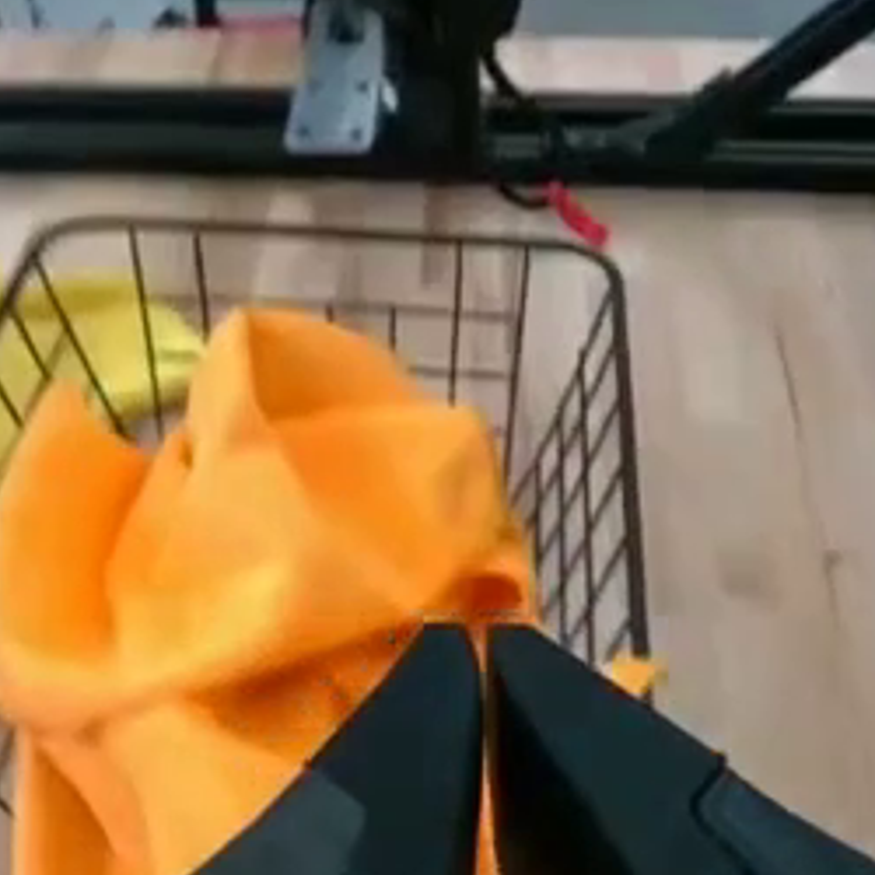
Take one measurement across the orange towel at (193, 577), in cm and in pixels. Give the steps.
Actual size ~ 17.7 cm
Edges: (7, 719), (427, 399)
Size in pixels = sqrt((427 - 7)**2 + (719 - 399)**2) = 528 px
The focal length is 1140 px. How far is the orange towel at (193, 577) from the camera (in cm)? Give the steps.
Distance from the camera = focal length * actual size / size in pixels = 1140 * 17.7 / 528 = 38.2 cm
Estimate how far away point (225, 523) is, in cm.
35.4
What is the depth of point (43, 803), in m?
0.358
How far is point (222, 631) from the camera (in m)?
0.338
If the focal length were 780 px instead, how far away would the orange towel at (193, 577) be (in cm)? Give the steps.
Distance from the camera = focal length * actual size / size in pixels = 780 * 17.7 / 528 = 26.1 cm
